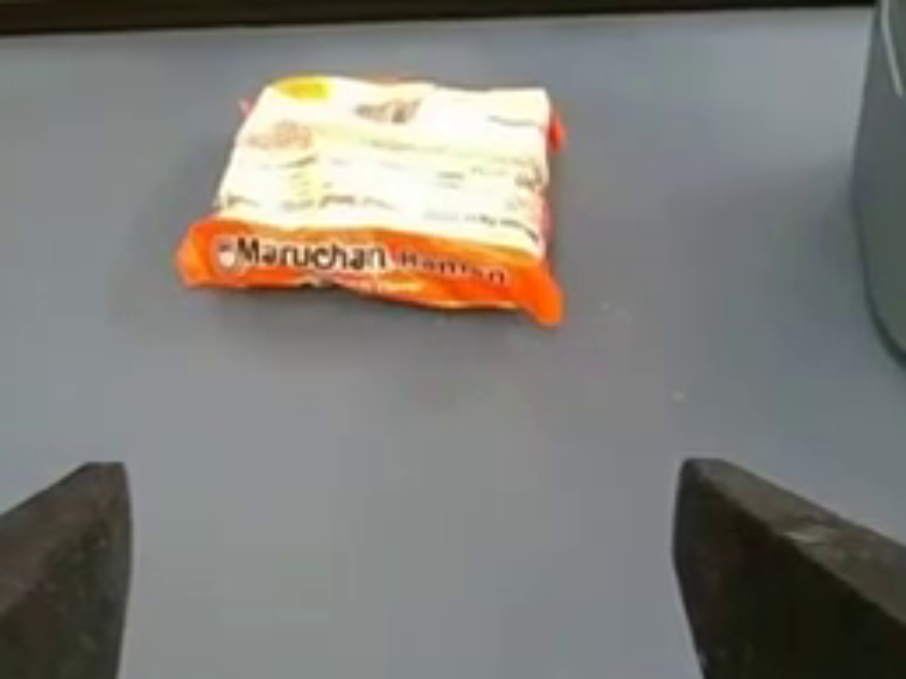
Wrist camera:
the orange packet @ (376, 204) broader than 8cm yes
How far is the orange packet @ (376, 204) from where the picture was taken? 38.6cm
